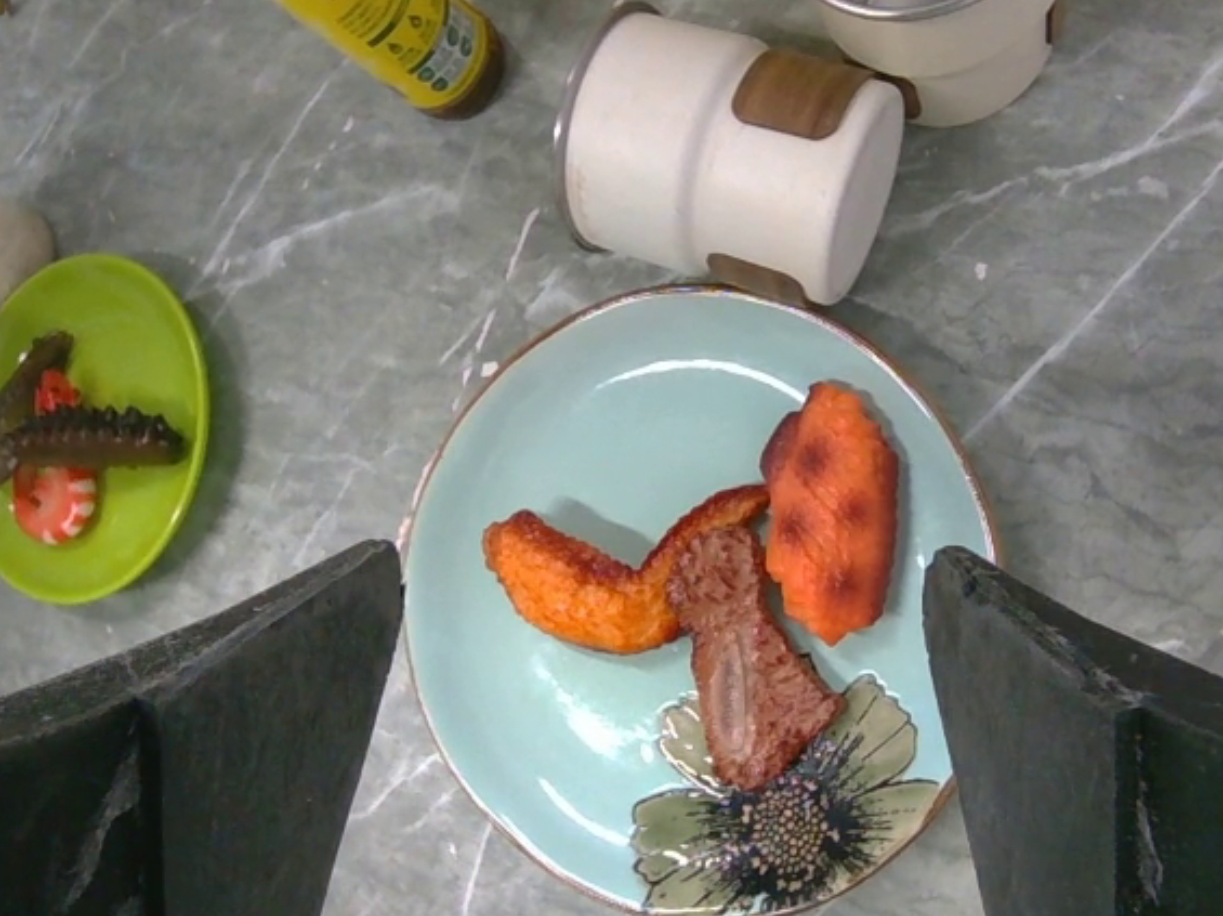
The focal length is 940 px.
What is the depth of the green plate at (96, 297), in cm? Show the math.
Actual span: about 15.1 cm
Edges: (82, 256), (82, 603)
Span in pixels = 603 - 256 = 347 px
Depth = focal length * actual span / span in pixels = 940 * 15.1 / 347 = 40.9 cm
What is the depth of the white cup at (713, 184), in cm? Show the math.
Actual span: about 6.8 cm
Edges: (687, 273), (757, 41)
Span in pixels = sqrt((757 - 687)^2 + (273 - 41)^2) = 242 px
Depth = focal length * actual span / span in pixels = 940 * 6.8 / 242 = 26.4 cm
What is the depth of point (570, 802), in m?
0.312
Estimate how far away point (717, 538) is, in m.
0.290
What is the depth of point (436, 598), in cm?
32.9
